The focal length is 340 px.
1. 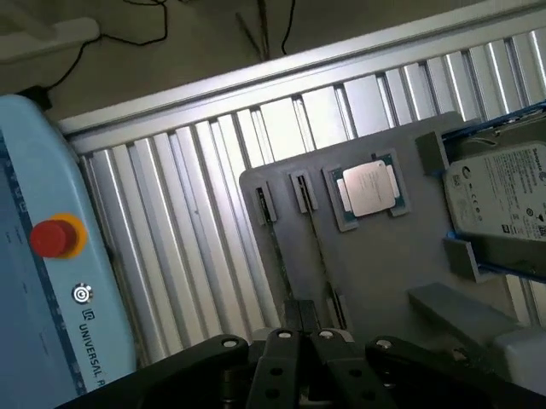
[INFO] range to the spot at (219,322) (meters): 0.31
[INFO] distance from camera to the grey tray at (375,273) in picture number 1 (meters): 0.30
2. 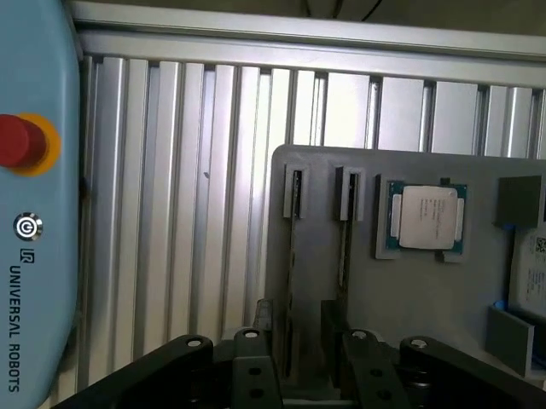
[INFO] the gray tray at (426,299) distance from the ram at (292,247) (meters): 0.11
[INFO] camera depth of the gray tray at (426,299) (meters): 0.24
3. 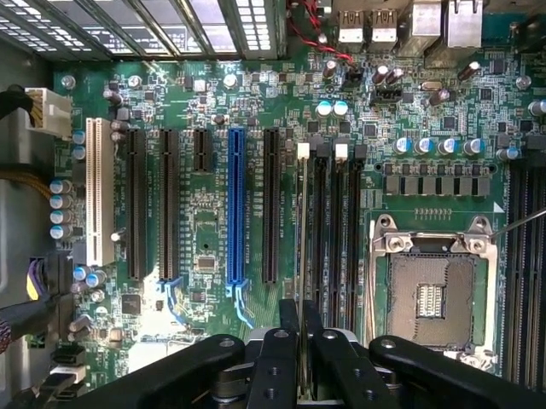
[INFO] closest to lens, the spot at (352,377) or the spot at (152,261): spot at (352,377)
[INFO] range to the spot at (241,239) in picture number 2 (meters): 0.25
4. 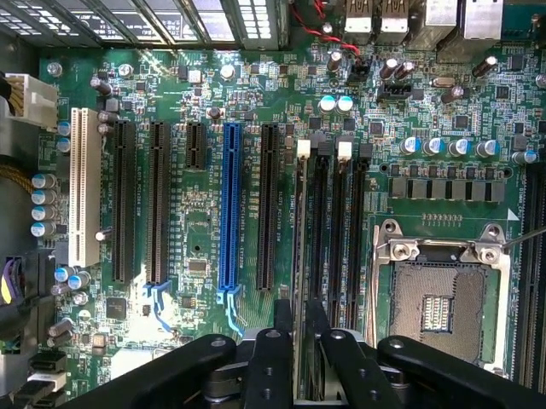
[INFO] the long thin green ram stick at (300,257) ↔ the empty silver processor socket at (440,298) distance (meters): 0.08
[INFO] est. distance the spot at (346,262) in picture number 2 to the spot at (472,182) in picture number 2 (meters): 0.10
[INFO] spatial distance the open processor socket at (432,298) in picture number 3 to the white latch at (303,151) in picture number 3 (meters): 0.12
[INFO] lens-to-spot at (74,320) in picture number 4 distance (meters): 0.20
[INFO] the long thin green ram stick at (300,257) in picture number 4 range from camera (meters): 0.19
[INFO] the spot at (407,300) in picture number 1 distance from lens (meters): 0.30
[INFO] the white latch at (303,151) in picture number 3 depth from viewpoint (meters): 0.18
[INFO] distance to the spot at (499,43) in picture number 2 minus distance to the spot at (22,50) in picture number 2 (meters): 0.04
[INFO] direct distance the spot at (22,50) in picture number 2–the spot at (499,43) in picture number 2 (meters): 0.32
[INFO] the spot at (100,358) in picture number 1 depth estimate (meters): 0.27
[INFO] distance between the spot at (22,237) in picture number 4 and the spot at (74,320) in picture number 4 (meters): 0.06
